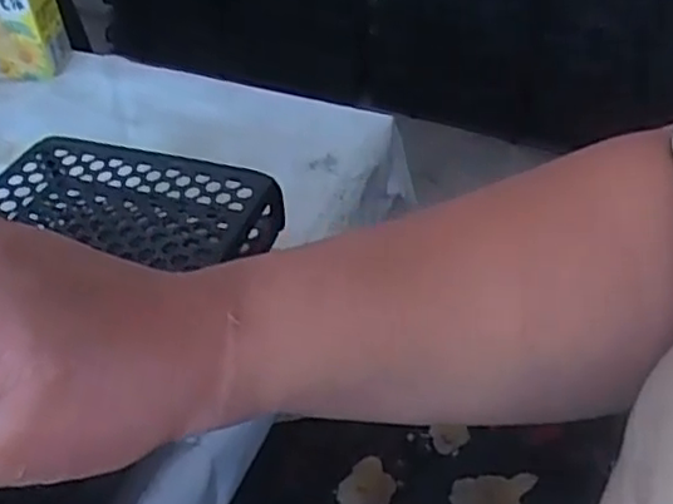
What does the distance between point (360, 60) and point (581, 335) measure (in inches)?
50.44

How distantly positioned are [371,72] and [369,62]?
1.06 inches

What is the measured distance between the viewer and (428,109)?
1.55m

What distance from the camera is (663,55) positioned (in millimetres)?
1313

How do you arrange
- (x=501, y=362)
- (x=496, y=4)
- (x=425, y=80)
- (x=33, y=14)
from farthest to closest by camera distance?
1. (x=425, y=80)
2. (x=496, y=4)
3. (x=33, y=14)
4. (x=501, y=362)

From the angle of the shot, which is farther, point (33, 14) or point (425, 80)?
point (425, 80)

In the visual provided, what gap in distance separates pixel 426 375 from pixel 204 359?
85 mm

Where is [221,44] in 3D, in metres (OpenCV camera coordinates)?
(-0.233, -0.421, 1.555)

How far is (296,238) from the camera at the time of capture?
489 millimetres

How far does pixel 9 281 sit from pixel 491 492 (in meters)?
0.22

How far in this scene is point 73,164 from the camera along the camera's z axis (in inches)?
16.66

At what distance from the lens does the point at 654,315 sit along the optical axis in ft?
0.95

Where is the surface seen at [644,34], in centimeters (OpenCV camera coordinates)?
(51.8, -36.6, 128.8)

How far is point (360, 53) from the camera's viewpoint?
1489 millimetres

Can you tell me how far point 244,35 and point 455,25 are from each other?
41.8cm

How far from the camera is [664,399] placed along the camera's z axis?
22.8cm

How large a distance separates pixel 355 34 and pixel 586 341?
1256 millimetres

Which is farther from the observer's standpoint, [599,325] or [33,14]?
[33,14]

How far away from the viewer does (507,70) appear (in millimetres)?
1427

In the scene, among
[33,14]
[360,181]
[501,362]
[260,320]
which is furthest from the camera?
[33,14]

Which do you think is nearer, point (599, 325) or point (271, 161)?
point (599, 325)

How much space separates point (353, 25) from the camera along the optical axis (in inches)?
56.99

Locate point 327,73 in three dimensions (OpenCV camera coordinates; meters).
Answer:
(-0.019, -0.362, 1.556)
